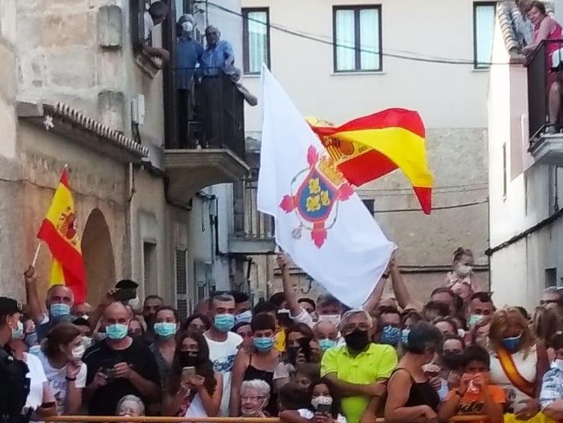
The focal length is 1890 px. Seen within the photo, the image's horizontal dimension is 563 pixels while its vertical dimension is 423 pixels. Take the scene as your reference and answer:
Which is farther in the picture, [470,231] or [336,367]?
[470,231]

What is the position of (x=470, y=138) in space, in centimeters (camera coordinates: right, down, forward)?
(450, -173, 4483)

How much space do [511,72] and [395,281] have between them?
14.0 metres

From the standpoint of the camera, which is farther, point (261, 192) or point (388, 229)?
point (388, 229)

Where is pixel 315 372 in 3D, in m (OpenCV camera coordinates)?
(0.23, 1.09, 12.78)

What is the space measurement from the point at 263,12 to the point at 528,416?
3362 cm

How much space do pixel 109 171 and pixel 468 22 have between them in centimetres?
2616

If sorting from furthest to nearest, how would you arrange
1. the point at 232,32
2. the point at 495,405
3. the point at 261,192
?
the point at 232,32 → the point at 261,192 → the point at 495,405

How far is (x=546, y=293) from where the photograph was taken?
1630 cm

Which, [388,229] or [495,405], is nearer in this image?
[495,405]

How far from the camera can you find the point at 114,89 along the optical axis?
69.2ft

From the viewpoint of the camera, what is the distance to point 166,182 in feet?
81.1

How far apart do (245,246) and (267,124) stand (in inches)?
727

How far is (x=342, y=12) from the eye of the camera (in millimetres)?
45413

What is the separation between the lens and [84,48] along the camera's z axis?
838 inches

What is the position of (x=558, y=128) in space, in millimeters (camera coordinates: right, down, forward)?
(3198, -956, 21710)

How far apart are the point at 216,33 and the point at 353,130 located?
7000mm

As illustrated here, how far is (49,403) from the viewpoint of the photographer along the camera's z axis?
12674 mm

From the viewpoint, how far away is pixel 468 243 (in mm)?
44530

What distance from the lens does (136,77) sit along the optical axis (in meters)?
22.2

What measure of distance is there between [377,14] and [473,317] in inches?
1149

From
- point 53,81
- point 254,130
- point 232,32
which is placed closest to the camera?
point 53,81

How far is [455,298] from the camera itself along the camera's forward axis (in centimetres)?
1729
